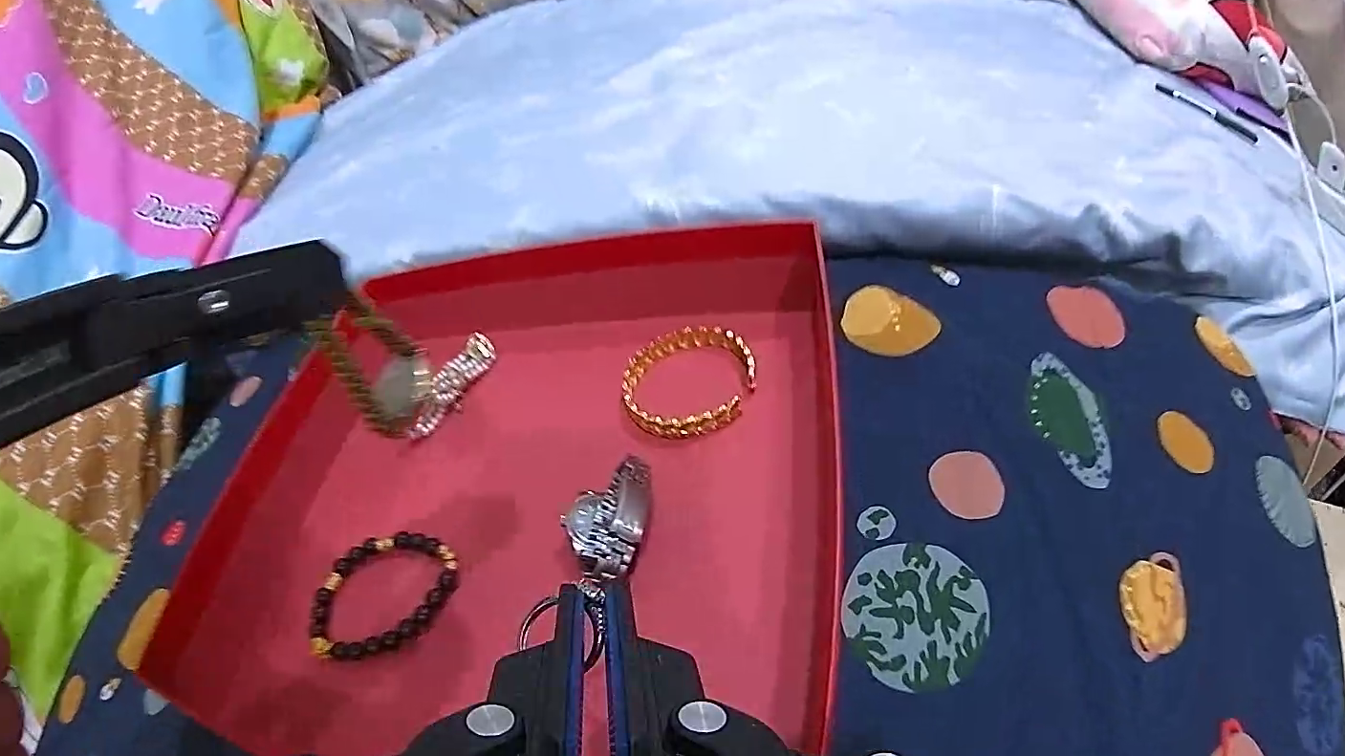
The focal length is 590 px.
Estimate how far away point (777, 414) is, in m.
0.227
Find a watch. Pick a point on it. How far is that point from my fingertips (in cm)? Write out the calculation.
Where the fingertips would meet: pixel (599, 622), depth: about 12.9 cm
Watch: pixel (604, 525), depth: about 20.3 cm
Ahead = object depth - fingertip depth = 20.3 - 12.9 = 7.4 cm
Right of the fingertips: about 0.2 cm
Down from the fingertips: about -1.4 cm
Distance = sqrt(ahead^2 + right^2 + down^2) = sqrt(7.4^2 + 0.2^2 + (-1.4)^2) = 7.5 cm
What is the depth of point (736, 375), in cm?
24.6
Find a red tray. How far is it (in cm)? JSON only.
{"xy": [737, 576], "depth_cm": 19.0}
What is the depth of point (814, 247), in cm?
21.5
